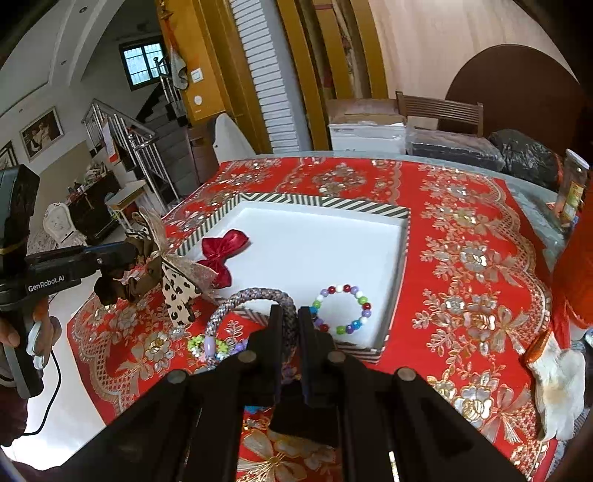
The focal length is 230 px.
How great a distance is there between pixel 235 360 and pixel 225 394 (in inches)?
0.73

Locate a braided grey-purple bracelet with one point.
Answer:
(252, 297)

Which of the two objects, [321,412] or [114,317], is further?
[114,317]

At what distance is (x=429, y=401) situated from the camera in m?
0.05

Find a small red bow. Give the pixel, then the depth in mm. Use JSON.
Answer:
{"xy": [219, 260], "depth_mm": 338}

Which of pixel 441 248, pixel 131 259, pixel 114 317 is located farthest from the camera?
pixel 114 317

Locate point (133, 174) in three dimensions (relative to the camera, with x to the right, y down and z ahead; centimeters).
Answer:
(-196.0, -102.2, 229.7)

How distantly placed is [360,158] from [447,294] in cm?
44.5

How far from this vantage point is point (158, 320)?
0.29 meters

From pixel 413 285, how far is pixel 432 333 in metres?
0.07

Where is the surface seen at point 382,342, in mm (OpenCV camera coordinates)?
(89, 82, 186)

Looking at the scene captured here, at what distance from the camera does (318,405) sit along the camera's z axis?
0.224ft

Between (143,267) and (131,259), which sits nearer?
(131,259)

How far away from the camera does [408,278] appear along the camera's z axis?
25.6cm

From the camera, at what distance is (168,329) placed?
27.8 cm

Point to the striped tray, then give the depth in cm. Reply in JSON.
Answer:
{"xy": [319, 201], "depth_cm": 37.5}

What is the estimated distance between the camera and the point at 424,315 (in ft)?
0.70

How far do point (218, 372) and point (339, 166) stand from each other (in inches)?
22.34

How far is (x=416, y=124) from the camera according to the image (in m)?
0.84

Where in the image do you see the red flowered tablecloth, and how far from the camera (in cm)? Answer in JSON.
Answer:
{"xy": [463, 260], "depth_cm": 24.8}

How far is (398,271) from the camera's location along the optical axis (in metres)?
0.26
